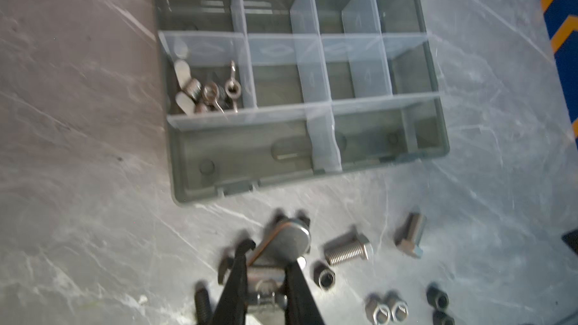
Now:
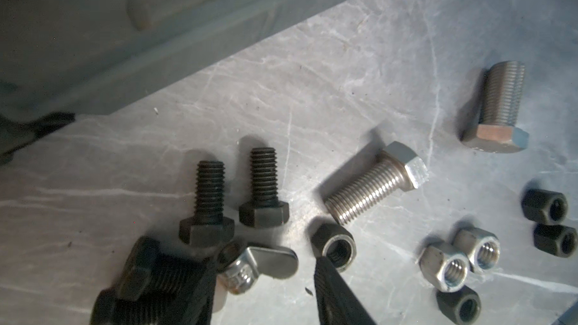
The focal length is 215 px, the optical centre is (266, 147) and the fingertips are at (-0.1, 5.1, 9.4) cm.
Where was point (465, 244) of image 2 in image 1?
[391, 303]
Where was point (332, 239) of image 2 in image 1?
[324, 272]
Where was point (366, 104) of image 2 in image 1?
[352, 212]
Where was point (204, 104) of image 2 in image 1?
[285, 190]
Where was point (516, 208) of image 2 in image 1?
[423, 295]
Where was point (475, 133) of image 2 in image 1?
[400, 243]
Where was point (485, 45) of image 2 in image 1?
[412, 201]
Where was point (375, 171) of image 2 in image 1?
[350, 245]
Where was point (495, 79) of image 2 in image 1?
[414, 219]
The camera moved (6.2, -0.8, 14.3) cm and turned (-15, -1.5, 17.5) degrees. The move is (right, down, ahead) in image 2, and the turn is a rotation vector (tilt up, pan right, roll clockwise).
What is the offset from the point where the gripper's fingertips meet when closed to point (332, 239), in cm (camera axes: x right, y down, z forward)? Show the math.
Same point in image 1: (324, 272)
Lens distortion: small, but non-square pixels can throw off triangulation
Depth by eye ≈ 11.2 cm
Right of the camera ≈ 3.5 cm
Down from the camera ≈ 4.5 cm
Offset = (right, down, depth) - fingertips = (3.5, 4.5, 11.2) - (-0.1, 5.1, 9.4) = (3.6, -0.6, 1.8) cm
Between the fingers? no
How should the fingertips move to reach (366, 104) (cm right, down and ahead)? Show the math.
Same point in image 1: (352, 212)
Lens distortion: small, but non-square pixels can throw off triangulation
Depth by eye ≈ 12.3 cm
Right of the camera ≈ 5.7 cm
Down from the camera ≈ -2.3 cm
Offset = (right, down, depth) - fingertips = (5.7, -2.3, 12.3) - (-0.1, 5.1, 9.4) = (5.8, -7.4, 2.9) cm
Between the fingers? no
